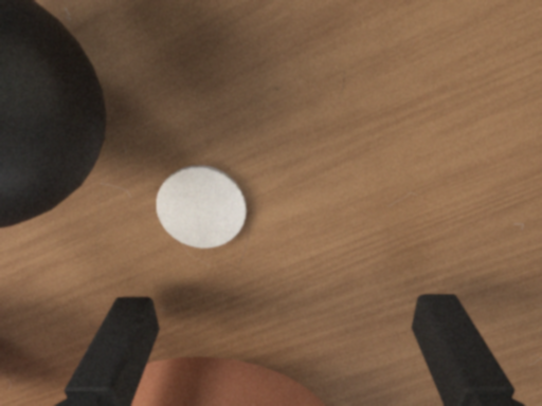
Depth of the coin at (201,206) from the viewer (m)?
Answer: 0.092 meters
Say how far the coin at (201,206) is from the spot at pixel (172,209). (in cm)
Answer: 0.8 centimeters
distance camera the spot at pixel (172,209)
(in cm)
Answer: 9.2 centimeters
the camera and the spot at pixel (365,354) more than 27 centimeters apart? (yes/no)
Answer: no
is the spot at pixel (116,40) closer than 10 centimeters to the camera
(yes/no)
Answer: yes
